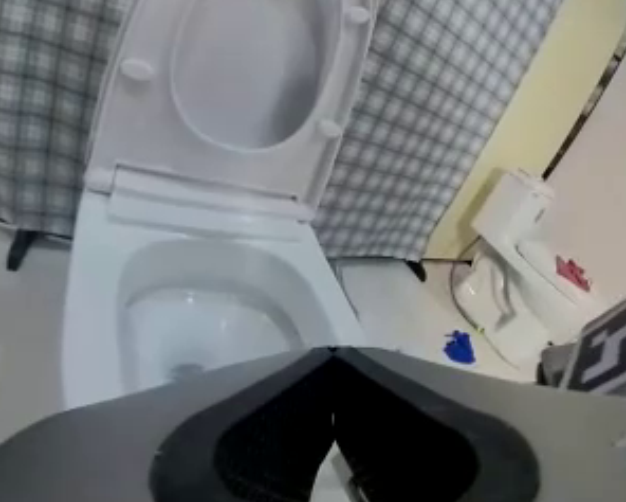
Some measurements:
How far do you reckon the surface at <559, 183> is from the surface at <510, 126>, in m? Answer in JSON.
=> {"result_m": 0.700}
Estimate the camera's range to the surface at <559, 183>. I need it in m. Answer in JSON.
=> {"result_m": 1.513}
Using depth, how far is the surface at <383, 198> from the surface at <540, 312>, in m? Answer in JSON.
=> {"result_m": 0.800}
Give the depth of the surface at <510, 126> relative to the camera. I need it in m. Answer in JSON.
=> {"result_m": 1.135}
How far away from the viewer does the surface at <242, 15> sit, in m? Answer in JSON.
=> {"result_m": 0.384}
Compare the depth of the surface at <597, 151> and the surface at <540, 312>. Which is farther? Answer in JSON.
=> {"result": "surface at <597, 151>"}
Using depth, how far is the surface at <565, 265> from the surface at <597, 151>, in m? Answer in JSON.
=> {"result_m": 0.862}
